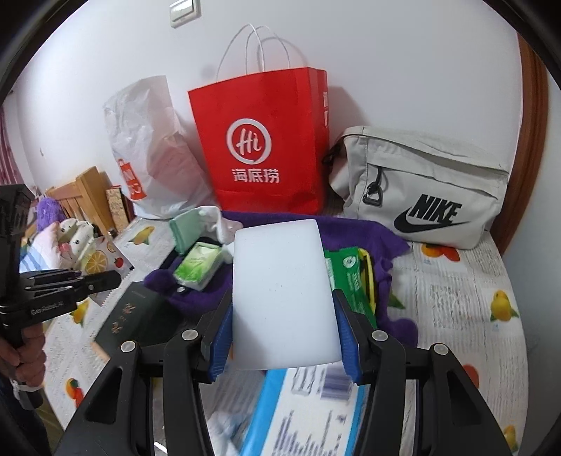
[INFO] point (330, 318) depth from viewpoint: 9.3 centimetres.
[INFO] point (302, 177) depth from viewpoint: 35.5 centimetres.
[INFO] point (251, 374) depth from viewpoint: 21.1 centimetres.
